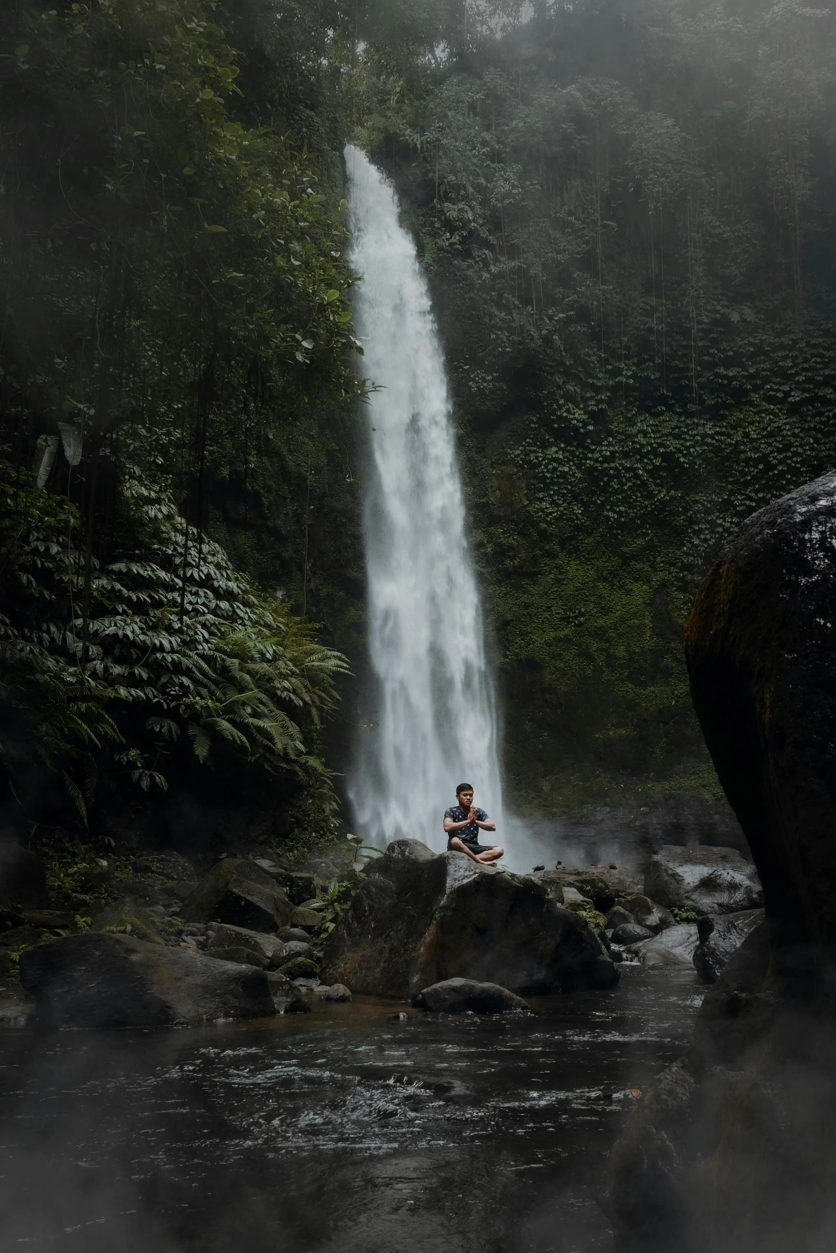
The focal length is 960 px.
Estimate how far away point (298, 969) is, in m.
7.773
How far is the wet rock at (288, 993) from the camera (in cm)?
675.0
